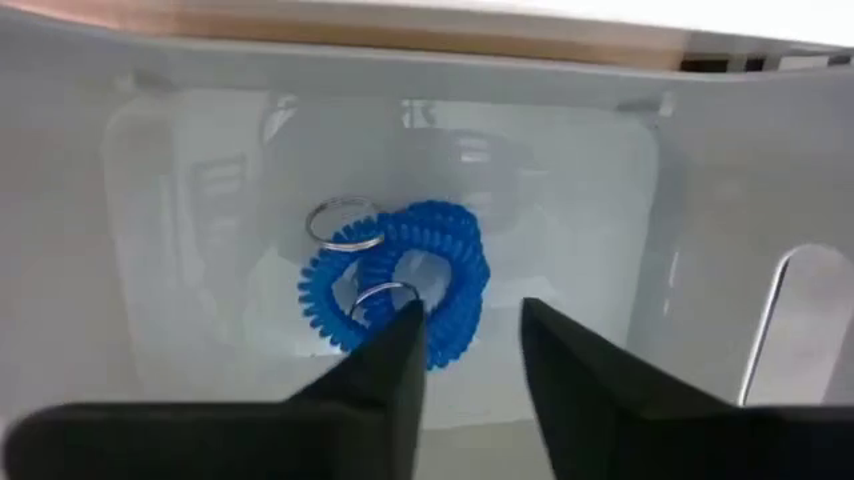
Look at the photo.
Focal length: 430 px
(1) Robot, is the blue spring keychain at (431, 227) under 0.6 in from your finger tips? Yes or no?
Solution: No
